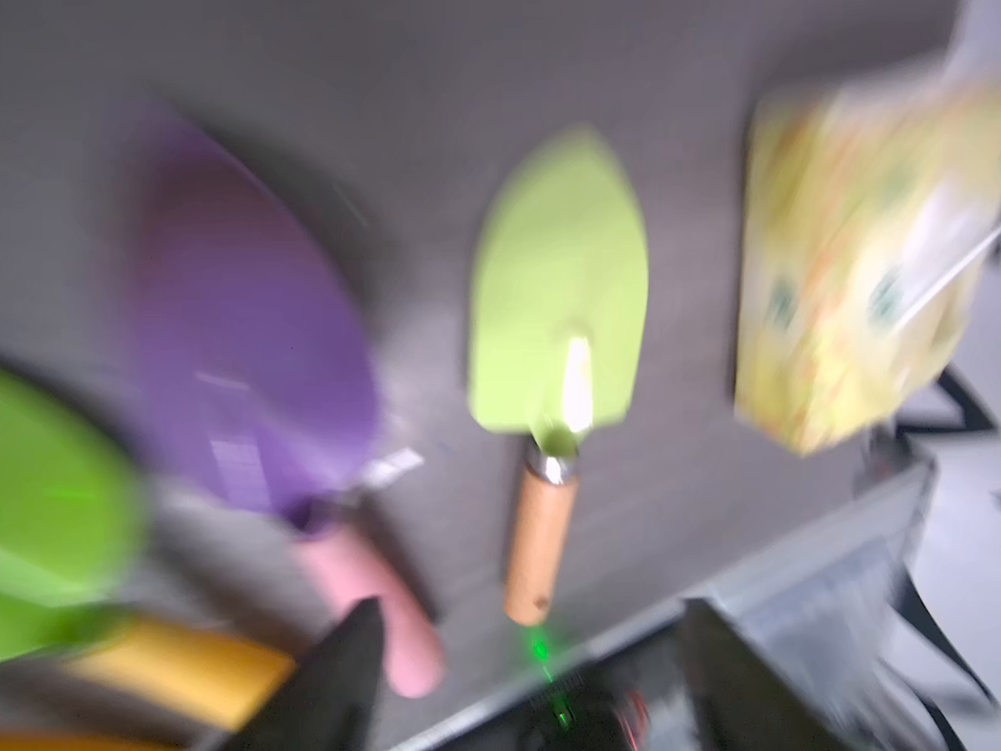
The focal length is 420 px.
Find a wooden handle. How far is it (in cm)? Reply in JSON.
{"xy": [543, 509], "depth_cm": 17.8}
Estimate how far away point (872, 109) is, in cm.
13.9
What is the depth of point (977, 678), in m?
0.332
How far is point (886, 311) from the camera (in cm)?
16.2
